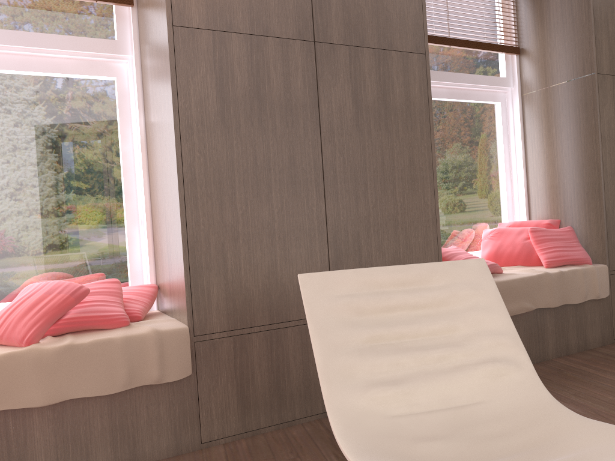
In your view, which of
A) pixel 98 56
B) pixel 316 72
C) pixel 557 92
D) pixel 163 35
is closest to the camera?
pixel 163 35

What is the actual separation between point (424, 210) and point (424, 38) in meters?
0.93

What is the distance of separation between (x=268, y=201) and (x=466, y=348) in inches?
44.0

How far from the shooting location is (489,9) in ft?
13.2

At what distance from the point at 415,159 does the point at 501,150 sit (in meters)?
1.61

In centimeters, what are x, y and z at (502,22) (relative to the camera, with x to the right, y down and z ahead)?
(148, -158, 404)

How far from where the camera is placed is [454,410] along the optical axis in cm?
159

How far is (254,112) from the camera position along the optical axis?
7.90 feet

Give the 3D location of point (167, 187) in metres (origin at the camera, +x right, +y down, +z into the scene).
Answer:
(-0.63, -0.19, 2.41)

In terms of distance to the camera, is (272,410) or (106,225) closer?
(272,410)

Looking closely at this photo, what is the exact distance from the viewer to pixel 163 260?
2584 mm

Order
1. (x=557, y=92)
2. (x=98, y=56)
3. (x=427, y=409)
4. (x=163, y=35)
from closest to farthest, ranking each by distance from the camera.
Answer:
(x=427, y=409), (x=163, y=35), (x=98, y=56), (x=557, y=92)

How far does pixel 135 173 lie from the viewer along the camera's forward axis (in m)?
2.84

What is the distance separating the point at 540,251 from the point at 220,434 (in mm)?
2429

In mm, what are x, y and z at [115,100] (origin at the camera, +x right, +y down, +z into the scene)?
(-1017, -689, 2822)

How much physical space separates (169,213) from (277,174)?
52 centimetres

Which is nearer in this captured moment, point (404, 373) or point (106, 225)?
point (404, 373)

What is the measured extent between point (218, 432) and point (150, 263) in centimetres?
95

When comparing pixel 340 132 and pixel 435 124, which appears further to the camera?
pixel 435 124

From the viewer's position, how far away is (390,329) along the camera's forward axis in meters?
1.72

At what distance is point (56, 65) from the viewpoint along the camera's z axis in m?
2.68

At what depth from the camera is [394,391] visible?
5.19ft

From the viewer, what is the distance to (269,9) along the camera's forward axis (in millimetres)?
2454
